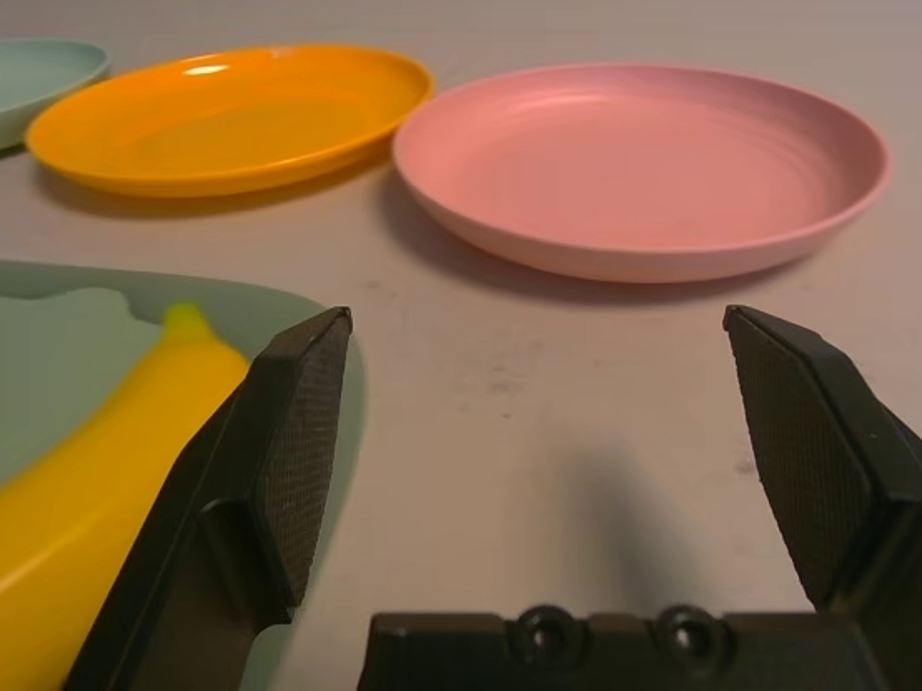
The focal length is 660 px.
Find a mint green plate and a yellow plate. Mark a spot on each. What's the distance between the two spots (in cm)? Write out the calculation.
Mint green plate: pixel (14, 79), depth ≈ 40.6 cm
Yellow plate: pixel (262, 117), depth ≈ 35.3 cm
Gap across the image ≈ 17.9 cm
Depth gap = 40.6 - 35.3 = 5.3 cm
Distance = √(gap across the image² + depth gap²) = √(17.9² + 5.3²) = 18.7 cm
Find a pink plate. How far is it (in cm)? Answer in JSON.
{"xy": [634, 173], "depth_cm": 28.3}
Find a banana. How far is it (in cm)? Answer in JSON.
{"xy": [47, 541], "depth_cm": 11.8}
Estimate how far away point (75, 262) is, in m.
0.244
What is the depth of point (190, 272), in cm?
23.6
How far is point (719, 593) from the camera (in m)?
0.136
